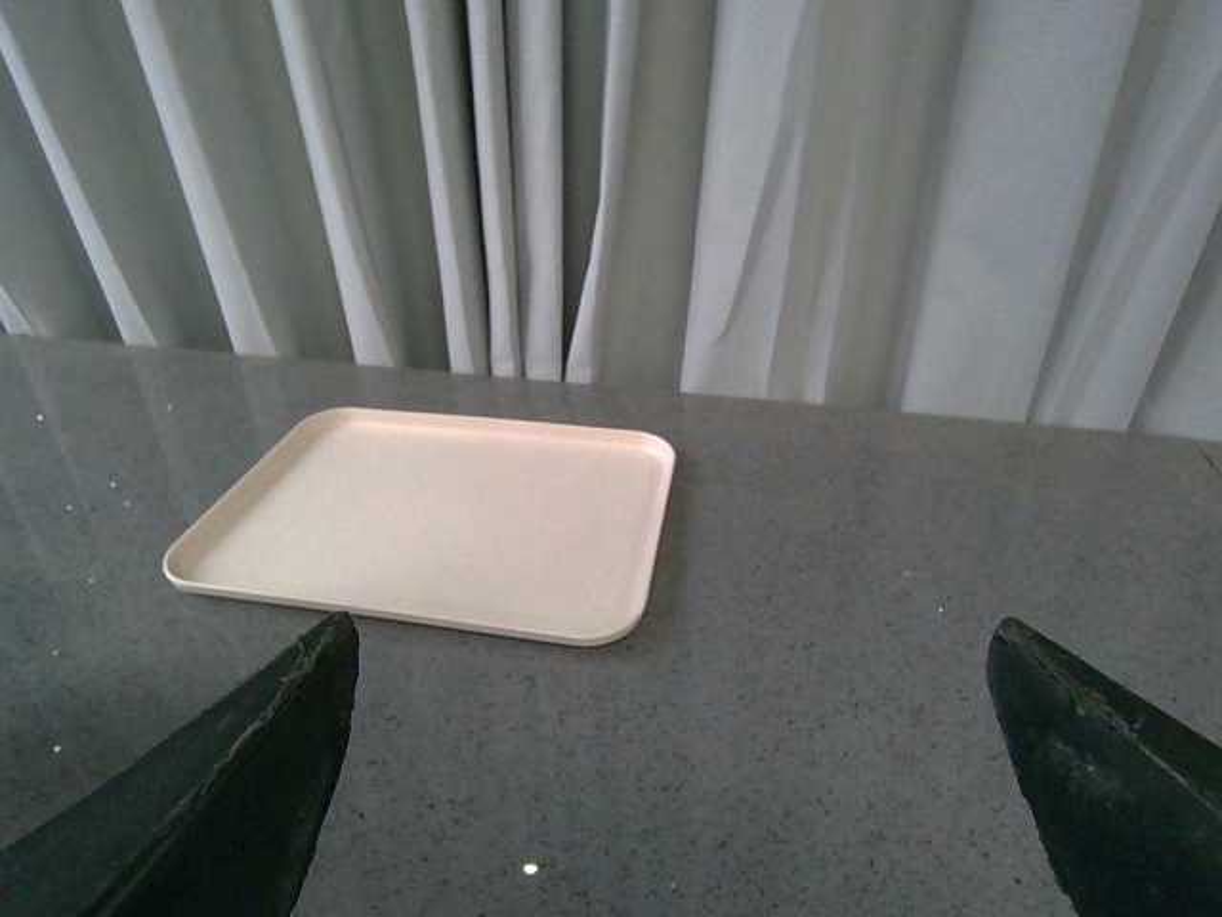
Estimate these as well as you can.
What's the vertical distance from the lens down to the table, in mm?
about 311 millimeters
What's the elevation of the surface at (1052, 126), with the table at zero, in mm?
about 237 millimeters
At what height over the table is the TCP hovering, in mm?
about 238 millimeters
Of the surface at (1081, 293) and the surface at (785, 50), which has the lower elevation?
the surface at (1081, 293)
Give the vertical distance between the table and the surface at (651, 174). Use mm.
about 190 millimeters
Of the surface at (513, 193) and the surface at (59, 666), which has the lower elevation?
the surface at (59, 666)
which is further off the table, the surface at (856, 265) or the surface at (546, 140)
the surface at (546, 140)
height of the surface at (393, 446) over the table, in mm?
about 0 millimeters
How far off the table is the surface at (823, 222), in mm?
about 163 millimeters
